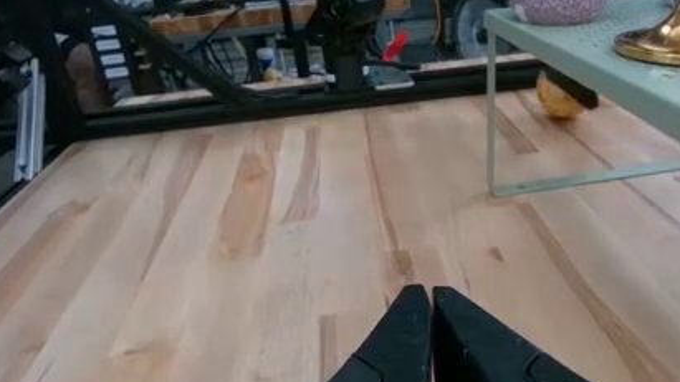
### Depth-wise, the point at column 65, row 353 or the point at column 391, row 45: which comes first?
the point at column 65, row 353

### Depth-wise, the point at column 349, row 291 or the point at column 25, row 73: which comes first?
the point at column 349, row 291

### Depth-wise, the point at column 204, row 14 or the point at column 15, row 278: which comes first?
the point at column 15, row 278

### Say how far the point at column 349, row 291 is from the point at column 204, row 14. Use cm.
141.3 cm

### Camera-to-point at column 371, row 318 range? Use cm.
33.2 cm

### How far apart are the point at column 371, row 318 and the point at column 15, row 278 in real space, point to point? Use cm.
28.5 cm

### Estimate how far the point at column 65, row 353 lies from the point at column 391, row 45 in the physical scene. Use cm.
52.8 cm

